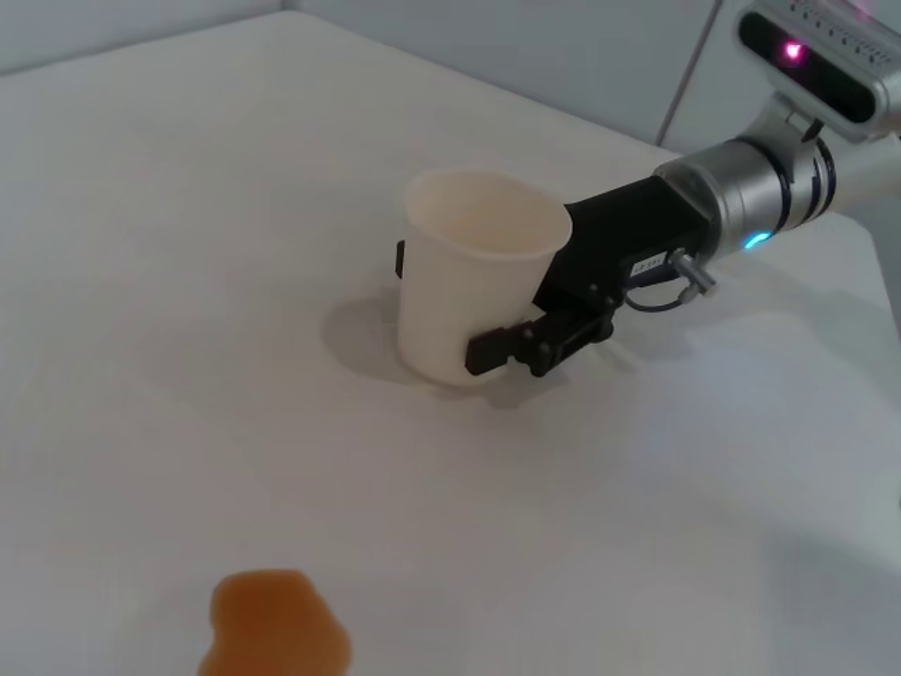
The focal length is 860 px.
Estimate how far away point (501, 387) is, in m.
0.413
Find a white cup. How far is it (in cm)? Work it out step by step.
Location: (486, 238)
Edge pixels: (403, 274), (539, 281)
Size in pixels = √((539 - 403)² + (281 - 274)²) = 136 px
True size ≈ 6.0 cm
Distance = focal length · true size / size in pixels = 860 · 6.0 / 136 = 37.9 cm
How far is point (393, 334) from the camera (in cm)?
42.6
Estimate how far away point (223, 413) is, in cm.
34.4
